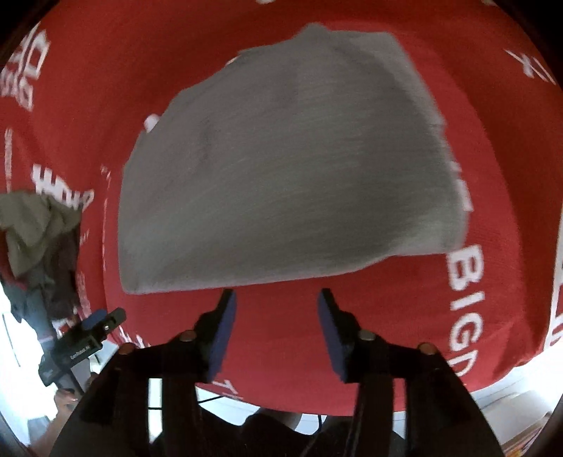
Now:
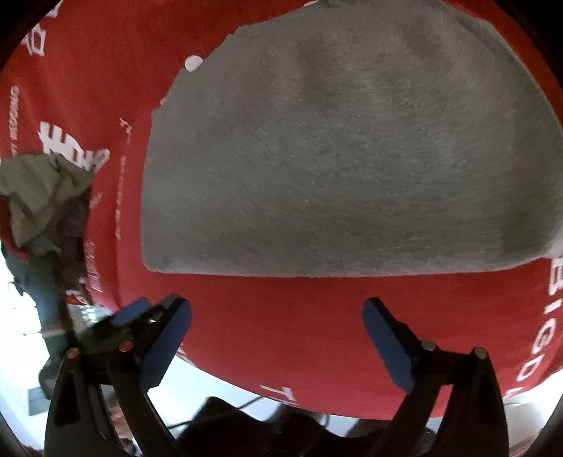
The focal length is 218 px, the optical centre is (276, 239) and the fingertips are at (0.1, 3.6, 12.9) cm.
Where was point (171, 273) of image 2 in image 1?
[142, 294]
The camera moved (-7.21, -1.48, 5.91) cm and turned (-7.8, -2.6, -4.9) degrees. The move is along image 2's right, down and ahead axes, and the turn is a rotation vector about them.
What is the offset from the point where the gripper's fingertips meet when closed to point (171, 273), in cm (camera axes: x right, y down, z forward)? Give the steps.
In image 1: (142, 294)
Lens distortion: too large to triangulate
Depth by eye: about 23.7 cm
Right of the camera: about -12.6 cm
Down from the camera: about 4.1 cm
From the fingertips = (right, down, depth) - fingertips = (-12.6, 4.1, 23.7) - (0.1, 3.6, 12.9) = (-12.7, 0.5, 10.8) cm
Would the fingertips close on that exact spot? no
